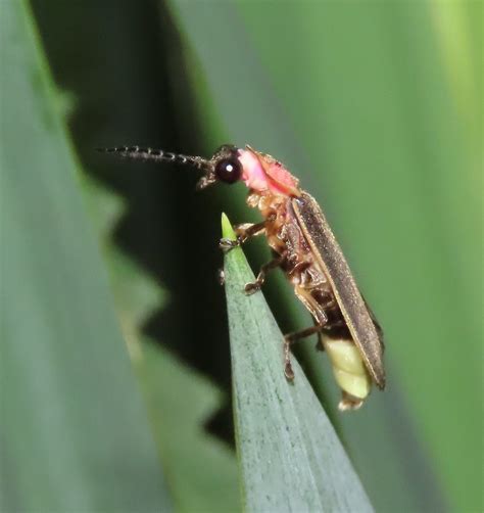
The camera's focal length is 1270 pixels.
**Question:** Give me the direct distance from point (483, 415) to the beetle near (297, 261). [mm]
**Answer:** 10

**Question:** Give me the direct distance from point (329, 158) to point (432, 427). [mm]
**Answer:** 12

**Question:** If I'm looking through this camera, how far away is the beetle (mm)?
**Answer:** 55

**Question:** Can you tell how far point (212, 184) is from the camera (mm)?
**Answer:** 52

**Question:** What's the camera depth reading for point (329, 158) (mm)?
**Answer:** 51

